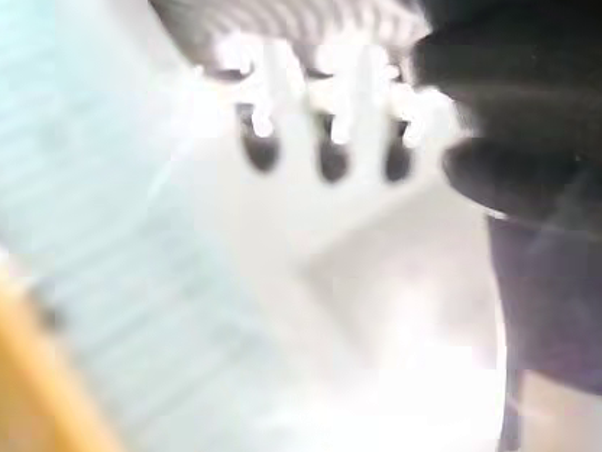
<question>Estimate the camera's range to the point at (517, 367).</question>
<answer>9.6 centimetres.</answer>
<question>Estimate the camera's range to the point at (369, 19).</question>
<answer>8.8 centimetres.</answer>
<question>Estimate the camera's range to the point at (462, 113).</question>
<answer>6.9 centimetres.</answer>
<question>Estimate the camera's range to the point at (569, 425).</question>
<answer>10.0 centimetres.</answer>
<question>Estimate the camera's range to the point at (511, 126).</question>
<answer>6.5 centimetres.</answer>
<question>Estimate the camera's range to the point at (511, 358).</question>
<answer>9.6 centimetres.</answer>
